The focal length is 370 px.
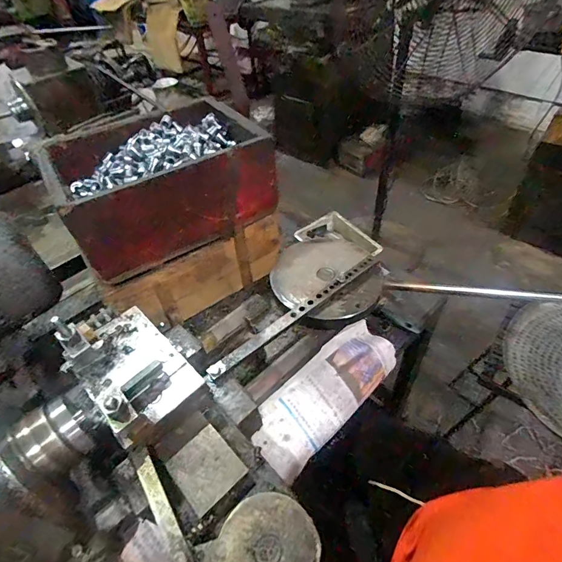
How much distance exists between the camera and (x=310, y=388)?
0.613 metres

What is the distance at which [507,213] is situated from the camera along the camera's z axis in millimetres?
1949

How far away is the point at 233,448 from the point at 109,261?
0.356 metres

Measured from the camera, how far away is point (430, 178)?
226.3 centimetres

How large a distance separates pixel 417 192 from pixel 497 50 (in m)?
0.800

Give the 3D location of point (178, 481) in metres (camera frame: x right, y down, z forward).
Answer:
(-0.115, 0.226, 0.414)

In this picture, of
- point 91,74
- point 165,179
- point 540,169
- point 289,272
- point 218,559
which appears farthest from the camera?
point 540,169

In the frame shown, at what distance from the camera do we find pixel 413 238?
6.188 feet

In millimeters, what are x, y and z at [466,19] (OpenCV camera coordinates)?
(603, -850, 1207)

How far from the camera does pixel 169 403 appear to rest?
0.442 m

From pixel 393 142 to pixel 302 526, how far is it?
246.9 centimetres

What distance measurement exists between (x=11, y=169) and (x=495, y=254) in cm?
202.2

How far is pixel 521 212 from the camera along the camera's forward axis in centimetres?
191.8

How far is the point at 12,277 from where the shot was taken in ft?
1.909

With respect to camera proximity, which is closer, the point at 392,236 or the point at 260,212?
the point at 260,212

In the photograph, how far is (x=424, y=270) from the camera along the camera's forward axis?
1877mm

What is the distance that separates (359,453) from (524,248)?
173.0 centimetres

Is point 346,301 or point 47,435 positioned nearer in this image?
point 47,435

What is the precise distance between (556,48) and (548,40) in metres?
0.075

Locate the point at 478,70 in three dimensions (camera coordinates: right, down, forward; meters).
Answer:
(0.928, -0.988, 1.741)

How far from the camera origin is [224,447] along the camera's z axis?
1.431ft

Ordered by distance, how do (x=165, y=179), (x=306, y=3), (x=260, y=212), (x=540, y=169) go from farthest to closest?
(x=306, y=3) → (x=540, y=169) → (x=260, y=212) → (x=165, y=179)
